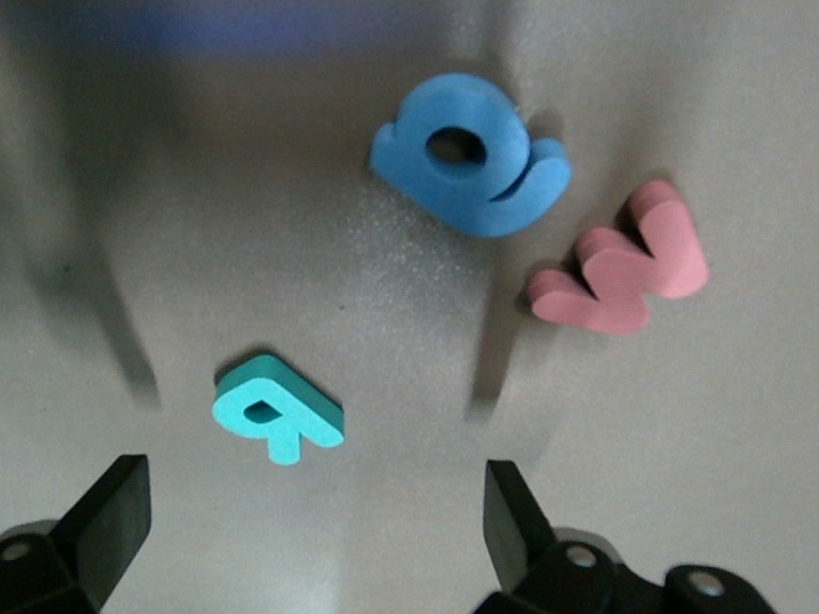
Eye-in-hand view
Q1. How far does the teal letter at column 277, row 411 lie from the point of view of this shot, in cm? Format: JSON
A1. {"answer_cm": 15.1}

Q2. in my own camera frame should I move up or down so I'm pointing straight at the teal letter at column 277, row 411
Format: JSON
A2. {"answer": "up"}

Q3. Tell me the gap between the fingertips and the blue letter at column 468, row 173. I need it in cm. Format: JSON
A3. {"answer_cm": 10.6}

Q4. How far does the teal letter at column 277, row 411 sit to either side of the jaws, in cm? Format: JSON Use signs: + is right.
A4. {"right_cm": -1.0}

